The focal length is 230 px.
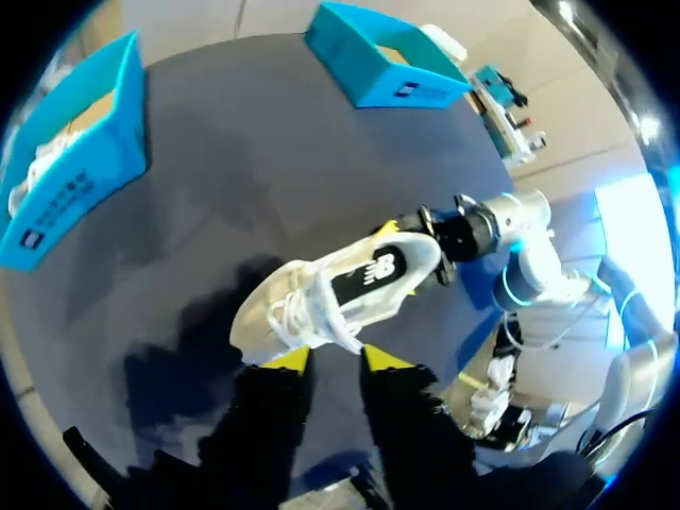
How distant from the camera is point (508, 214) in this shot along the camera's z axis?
11.57 inches

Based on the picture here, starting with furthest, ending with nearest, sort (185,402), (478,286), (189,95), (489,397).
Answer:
(489,397)
(478,286)
(189,95)
(185,402)

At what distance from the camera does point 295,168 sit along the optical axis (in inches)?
13.01

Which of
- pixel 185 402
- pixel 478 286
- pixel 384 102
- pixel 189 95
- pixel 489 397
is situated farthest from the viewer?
pixel 489 397

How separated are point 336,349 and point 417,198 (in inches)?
12.73

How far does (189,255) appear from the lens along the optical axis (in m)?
0.257

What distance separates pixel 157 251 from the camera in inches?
9.36

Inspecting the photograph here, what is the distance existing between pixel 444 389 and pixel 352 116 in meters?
0.623

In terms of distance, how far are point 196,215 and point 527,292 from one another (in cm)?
56.1

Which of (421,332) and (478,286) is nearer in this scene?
(421,332)

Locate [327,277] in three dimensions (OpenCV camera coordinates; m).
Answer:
(-0.011, 0.018, 0.229)

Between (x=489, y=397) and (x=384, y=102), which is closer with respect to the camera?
(x=384, y=102)

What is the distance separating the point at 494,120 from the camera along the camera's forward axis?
124.6cm

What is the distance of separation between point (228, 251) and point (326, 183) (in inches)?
7.27

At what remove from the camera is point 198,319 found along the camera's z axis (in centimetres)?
25.3

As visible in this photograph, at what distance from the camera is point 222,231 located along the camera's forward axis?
0.916 feet

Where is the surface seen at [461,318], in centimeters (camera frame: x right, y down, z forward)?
(28.1, 13.2, 44.5)

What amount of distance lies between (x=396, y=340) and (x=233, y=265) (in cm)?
29.3

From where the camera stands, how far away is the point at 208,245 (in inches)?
10.62

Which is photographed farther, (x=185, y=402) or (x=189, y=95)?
(x=189, y=95)

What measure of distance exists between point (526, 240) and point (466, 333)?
0.260 meters

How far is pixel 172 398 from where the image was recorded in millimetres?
215

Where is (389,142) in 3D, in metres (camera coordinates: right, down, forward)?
(0.107, -0.245, 0.415)
